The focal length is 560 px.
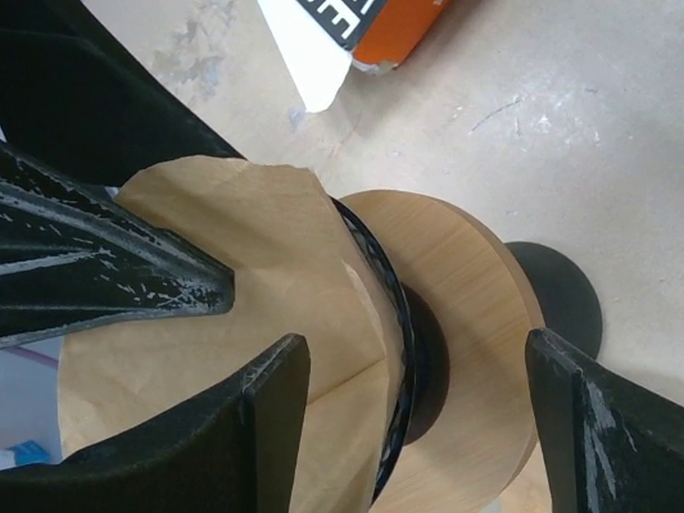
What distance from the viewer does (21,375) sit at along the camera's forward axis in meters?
0.698

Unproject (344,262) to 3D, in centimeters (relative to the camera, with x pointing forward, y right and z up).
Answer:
(14.2, 0.1, -0.2)

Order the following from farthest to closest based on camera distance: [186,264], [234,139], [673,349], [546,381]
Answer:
[234,139], [673,349], [186,264], [546,381]

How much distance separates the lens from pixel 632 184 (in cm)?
26.9

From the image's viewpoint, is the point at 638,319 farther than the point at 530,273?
No

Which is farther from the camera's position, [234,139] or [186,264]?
[234,139]

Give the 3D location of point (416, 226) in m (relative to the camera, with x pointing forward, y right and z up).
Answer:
(0.185, 0.025, 0.010)

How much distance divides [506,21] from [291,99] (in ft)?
0.567

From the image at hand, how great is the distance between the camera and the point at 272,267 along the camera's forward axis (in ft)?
0.490

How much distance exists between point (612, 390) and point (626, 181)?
22.0 centimetres

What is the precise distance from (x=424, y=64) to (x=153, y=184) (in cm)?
24.0

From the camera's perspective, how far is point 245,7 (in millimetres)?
457

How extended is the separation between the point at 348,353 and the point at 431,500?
0.259ft

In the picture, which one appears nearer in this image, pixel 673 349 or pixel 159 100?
pixel 159 100

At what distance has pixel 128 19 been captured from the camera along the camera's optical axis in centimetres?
56.4

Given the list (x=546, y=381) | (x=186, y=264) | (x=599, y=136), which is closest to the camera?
(x=546, y=381)

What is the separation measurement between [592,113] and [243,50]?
11.32 inches

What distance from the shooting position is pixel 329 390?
14.5cm

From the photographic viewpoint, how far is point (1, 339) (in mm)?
153

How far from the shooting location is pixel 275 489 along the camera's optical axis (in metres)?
0.110

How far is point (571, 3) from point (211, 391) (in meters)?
0.287

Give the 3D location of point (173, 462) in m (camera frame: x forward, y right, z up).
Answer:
(0.070, -0.020, -0.025)

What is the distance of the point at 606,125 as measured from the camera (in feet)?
0.911
